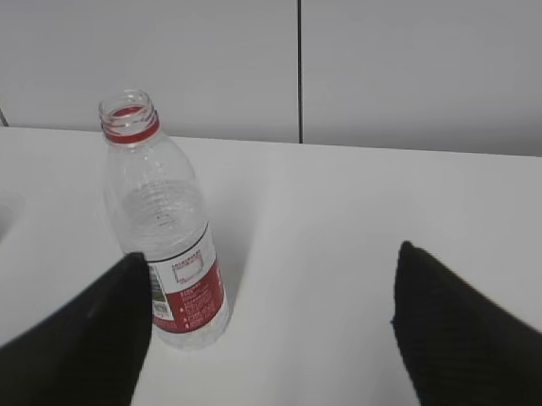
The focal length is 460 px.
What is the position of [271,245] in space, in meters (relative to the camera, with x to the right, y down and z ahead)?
(0.000, 0.043, 0.467)

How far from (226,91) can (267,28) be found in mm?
100

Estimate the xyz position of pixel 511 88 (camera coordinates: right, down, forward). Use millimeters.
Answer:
(277, -133, 529)

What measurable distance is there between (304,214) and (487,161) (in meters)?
0.230

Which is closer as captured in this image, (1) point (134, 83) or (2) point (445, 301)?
(2) point (445, 301)

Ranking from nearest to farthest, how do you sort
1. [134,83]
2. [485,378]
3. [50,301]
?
[485,378], [50,301], [134,83]

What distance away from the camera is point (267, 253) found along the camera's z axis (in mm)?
460

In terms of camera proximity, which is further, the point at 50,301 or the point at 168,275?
the point at 50,301

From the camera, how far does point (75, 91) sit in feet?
2.023

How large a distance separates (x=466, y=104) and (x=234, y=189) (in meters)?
0.296

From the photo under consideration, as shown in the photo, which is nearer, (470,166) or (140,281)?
(140,281)

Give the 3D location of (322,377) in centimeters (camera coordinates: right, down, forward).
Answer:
(3.9, 13.3, 36.4)

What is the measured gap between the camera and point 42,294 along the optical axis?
0.442 meters

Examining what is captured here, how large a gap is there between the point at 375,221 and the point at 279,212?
101mm

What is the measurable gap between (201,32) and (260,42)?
6.9cm

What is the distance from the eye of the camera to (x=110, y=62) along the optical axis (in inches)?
22.78

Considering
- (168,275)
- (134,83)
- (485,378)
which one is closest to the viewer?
(485,378)

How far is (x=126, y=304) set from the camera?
0.100 meters

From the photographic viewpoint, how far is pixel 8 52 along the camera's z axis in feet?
1.929

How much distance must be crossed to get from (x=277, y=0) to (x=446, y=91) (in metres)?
0.224

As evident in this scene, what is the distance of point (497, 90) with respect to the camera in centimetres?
53.3

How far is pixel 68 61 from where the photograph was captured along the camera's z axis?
586mm

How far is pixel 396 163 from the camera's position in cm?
54.8
